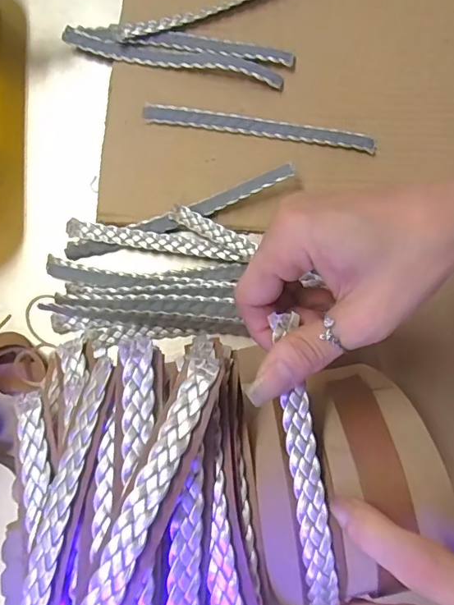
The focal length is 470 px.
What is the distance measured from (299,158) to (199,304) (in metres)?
0.131

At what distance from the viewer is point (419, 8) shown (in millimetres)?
348

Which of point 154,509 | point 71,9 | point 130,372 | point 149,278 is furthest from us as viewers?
point 71,9

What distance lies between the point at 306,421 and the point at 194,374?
5.6cm

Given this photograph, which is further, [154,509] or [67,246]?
[67,246]

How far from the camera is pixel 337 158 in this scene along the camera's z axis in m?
0.338

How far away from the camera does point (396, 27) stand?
1.139 ft

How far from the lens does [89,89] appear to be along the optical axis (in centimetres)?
35.9

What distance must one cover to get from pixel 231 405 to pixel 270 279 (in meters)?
0.064

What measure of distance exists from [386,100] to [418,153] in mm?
48

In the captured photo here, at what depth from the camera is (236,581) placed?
0.633ft

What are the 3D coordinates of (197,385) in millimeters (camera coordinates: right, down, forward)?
(-12, 35, 200)

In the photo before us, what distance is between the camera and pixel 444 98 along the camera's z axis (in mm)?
339

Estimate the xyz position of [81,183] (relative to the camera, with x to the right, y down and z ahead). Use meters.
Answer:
(-0.109, -0.089, 0.347)

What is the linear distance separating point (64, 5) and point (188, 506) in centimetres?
38.2

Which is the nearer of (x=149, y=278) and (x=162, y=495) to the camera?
(x=162, y=495)

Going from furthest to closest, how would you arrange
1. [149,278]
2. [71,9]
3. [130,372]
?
[71,9]
[149,278]
[130,372]

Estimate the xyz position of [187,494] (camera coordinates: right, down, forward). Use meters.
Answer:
(-0.016, 0.078, 0.193)

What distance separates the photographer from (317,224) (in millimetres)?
194

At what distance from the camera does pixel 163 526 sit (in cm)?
18.0

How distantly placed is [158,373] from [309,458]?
0.076 m

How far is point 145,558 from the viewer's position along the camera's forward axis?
177 mm
